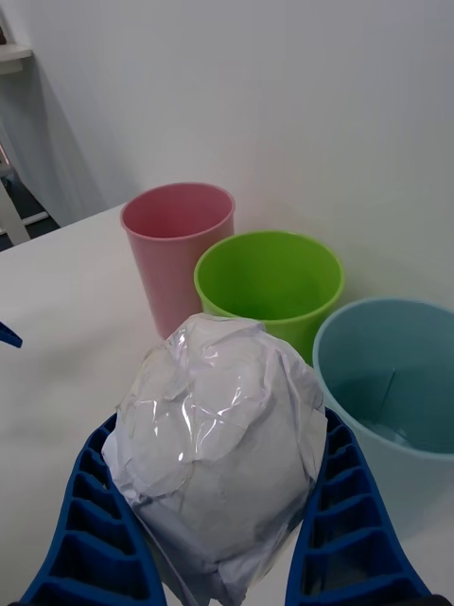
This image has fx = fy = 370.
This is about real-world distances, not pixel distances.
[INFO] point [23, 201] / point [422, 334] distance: 3079 millimetres
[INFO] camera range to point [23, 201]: 2795 millimetres
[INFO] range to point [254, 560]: 96 millimetres
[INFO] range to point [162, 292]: 556 millimetres
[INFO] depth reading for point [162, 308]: 587 millimetres
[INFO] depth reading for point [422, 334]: 375 millimetres
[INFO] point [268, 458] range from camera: 93 millimetres
